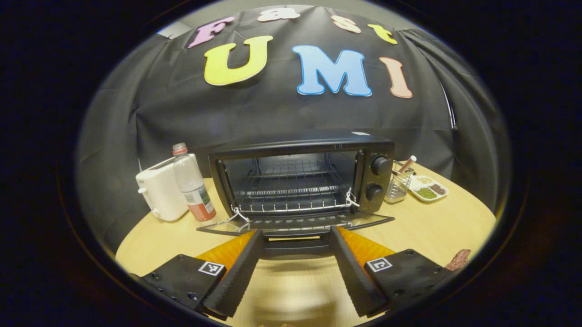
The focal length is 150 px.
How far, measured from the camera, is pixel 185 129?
20.41 inches

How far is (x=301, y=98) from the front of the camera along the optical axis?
0.528m

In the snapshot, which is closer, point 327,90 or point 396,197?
point 396,197

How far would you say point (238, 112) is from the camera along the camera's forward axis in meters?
0.530

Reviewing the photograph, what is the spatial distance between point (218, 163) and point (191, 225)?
241 mm

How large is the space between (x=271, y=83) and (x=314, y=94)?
0.182 metres

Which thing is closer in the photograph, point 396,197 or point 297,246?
point 297,246

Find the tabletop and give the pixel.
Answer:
(436, 231)

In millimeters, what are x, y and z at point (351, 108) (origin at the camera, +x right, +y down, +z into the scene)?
(261, -283, 543)

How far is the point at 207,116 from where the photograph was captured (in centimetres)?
51.6

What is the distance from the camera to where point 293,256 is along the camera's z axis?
0.417ft

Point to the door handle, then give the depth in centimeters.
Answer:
(295,246), 13.3 centimeters

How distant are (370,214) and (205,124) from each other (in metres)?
0.695

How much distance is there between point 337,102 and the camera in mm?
535

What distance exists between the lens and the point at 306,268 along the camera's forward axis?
0.180m

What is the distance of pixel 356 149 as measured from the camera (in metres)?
0.227

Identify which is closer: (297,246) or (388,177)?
(297,246)

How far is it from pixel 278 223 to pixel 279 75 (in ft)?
1.969

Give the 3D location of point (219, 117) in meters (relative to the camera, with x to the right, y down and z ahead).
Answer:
(-0.299, -0.232, 0.527)
